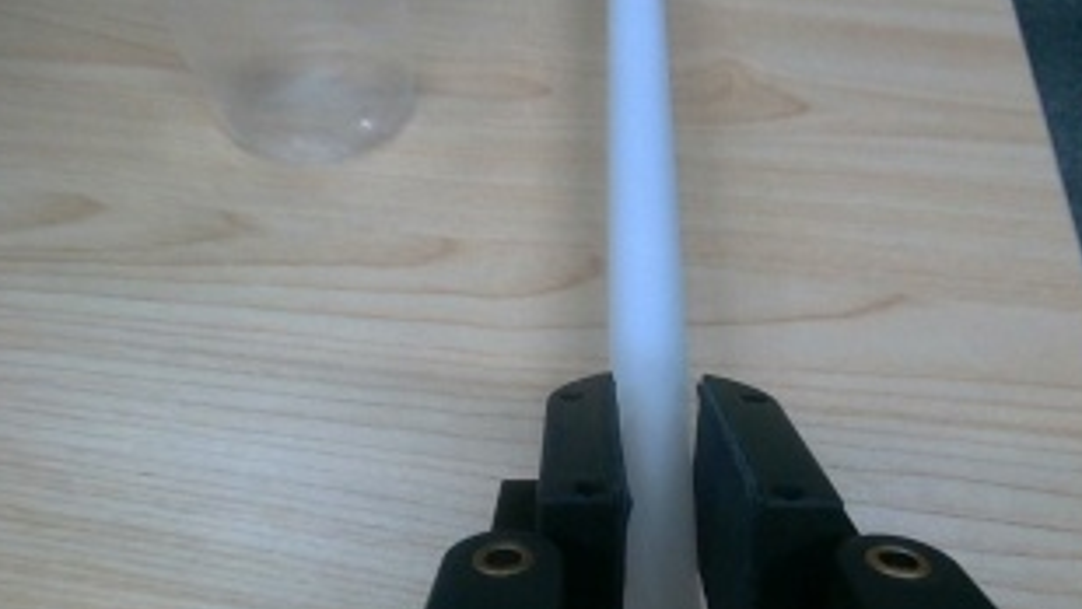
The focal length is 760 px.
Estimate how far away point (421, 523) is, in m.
0.135
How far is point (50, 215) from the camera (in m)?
0.173
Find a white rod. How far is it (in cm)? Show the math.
Location: (646, 285)
Edges: (614, 349), (684, 346)
Span in pixels = √((684 − 614)² + (349 − 346)²) = 70 px
True span ≈ 1.1 cm
Distance from the camera = focal length × true span ÷ span in pixels = 760 × 1.1 ÷ 70 = 11.9 cm
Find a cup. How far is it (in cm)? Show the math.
Location: (295, 50)
Edges: (197, 77), (411, 77)
Span in pixels = 411 − 197 = 214 px
True span ≈ 4.7 cm
Distance from the camera = focal length × true span ÷ span in pixels = 760 × 4.7 ÷ 214 = 16.7 cm
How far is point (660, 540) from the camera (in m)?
0.096
